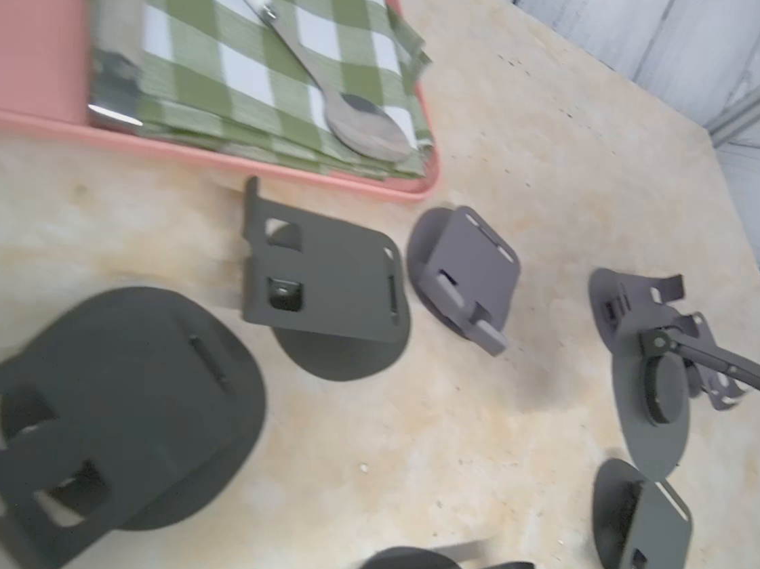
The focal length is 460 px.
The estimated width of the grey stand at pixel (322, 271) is 81 millimetres.
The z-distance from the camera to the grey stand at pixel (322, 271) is 209 millimetres.
